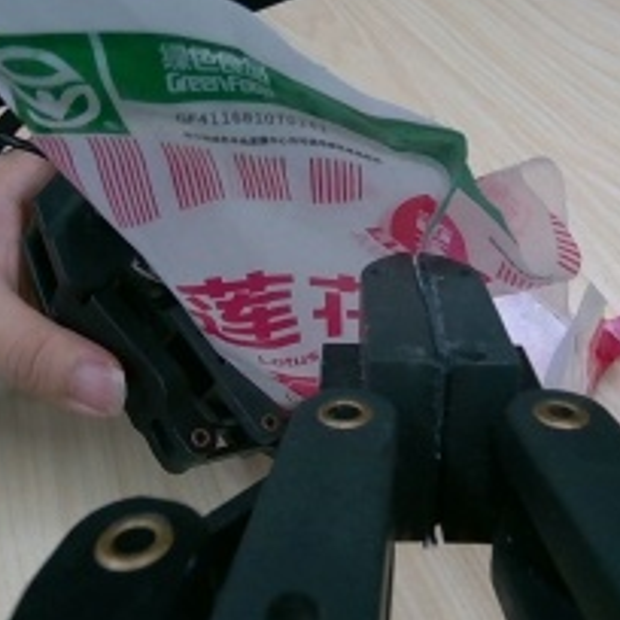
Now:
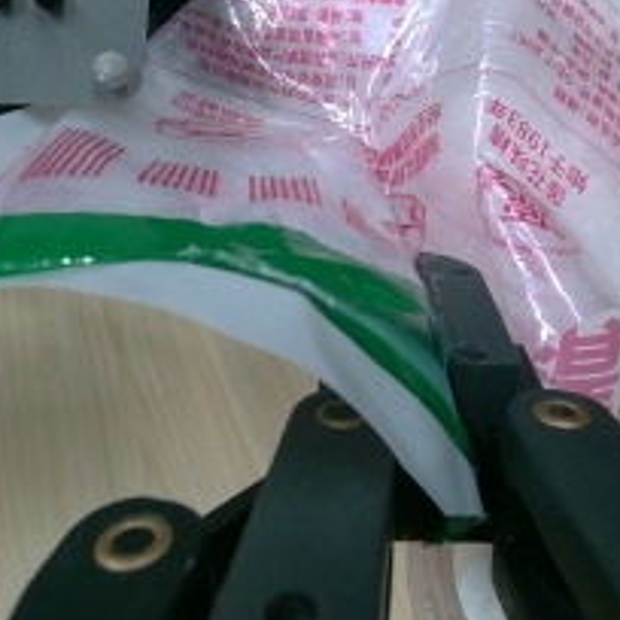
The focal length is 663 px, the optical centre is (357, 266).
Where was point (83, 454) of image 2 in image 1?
[95, 476]
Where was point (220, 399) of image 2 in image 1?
hidden
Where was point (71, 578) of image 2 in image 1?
on the gripper
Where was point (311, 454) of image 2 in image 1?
on the gripper
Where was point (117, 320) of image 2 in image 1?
hidden
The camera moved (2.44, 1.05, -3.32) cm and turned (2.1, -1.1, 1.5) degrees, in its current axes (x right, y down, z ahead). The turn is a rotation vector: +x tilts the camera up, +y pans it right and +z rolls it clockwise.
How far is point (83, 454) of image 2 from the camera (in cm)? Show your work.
In image 1: (95, 476)
Lens distortion: small
Corrected for the turn = (95, 476) rotated by (-2.1, 1.1, -1.5) degrees = (112, 508)
Shift in y = 508 - 454 = 54 px
Pixels from centre = 508 - 266 = 242 px
Depth = (focal length × move down - pixels from centre × move ahead) / shift = (663 × 1.05 - 242 × (-3.32)) / 54 = (696.15 - (-803.44)) / 54 = 1499.59 / 54 = 27.8 cm
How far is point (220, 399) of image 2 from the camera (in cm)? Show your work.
In image 1: hidden, so can't triangulate
Depth by eye ≈ 28.4 cm
